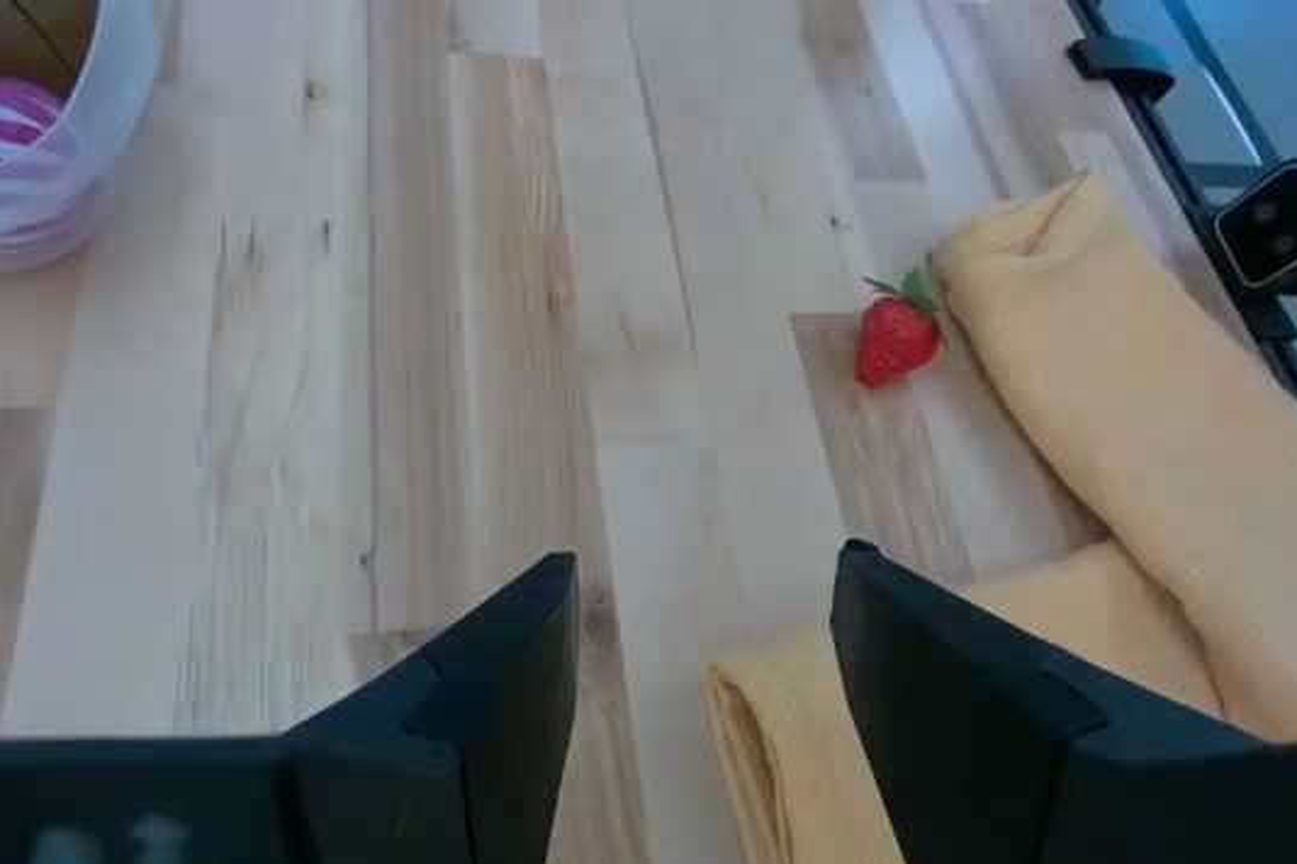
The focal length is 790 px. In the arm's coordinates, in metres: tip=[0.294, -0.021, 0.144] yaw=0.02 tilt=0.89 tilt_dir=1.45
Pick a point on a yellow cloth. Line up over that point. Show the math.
Yellow cloth: pixel (1144, 390)
Spot straight below the gripper: (579, 756)
Offset right in the picture ≈ 0.222 m
Offset up in the picture ≈ 0.140 m
Picture right, in the arm's axes = (cos(yaw), sin(yaw)) = (cos(0.02), sin(0.02)) = (1.000, 0.020)
Picture up, in the arm's axes = (-sin(yaw), cos(yaw)) = (-0.020, 1.000)
Move = offset right * picture right + offset up * picture up = 0.222 * (1.000, 0.020) + 0.140 * (-0.020, 1.000) = (0.219, 0.144) m
Goal = tip + move = (0.294, -0.021) + (0.219, 0.144) = (0.513, 0.123) m
Distance to move = sqrt(0.219^2 + 0.144^2) = 0.262 m
Already lined up (within 0.02 m)? 0.262 >= 0.02, so no
